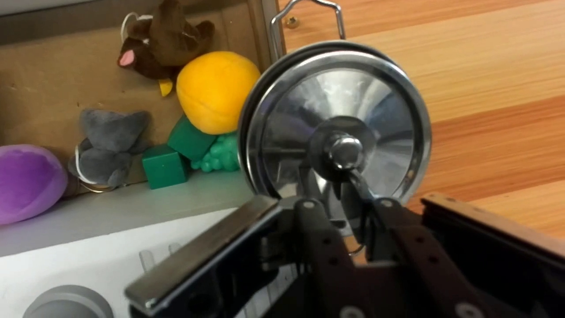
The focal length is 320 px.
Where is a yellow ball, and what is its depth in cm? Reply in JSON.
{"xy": [219, 93], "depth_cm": 23.4}
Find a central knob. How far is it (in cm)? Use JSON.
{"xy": [346, 152], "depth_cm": 15.1}
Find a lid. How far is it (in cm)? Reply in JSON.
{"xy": [309, 110], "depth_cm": 15.8}
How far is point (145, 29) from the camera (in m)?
0.235
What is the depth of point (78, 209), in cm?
26.6
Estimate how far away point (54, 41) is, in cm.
26.3
